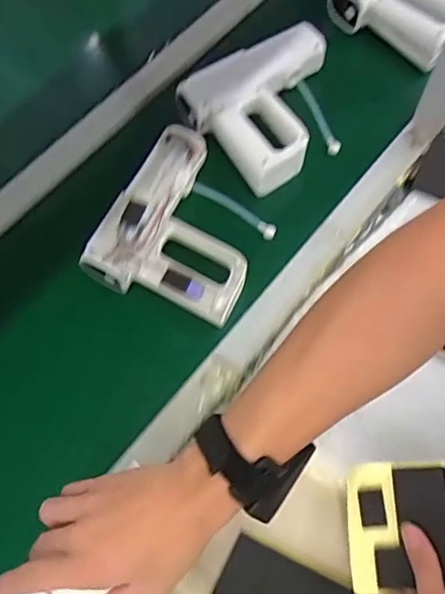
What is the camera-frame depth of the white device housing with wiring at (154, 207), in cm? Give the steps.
Edge pixels: (203, 137), (104, 286)
Actual span across the line of sight ≈ 21.8 cm
Span in pixels = sqrt((203 - 104)^2 + (286 - 137)^2) = 179 px
Focal length ≈ 540 px
Distance = focal length * actual span / span in pixels = 540 * 21.8 / 179 = 65.8 cm
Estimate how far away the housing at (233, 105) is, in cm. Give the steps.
Edge pixels: (187, 119), (327, 43)
Actual span across the line of sight ≈ 21.3 cm
Span in pixels = sqrt((327 - 187)^2 + (119 - 43)^2) = 159 px
Distance = focal length * actual span / span in pixels = 540 * 21.3 / 159 = 72.3 cm
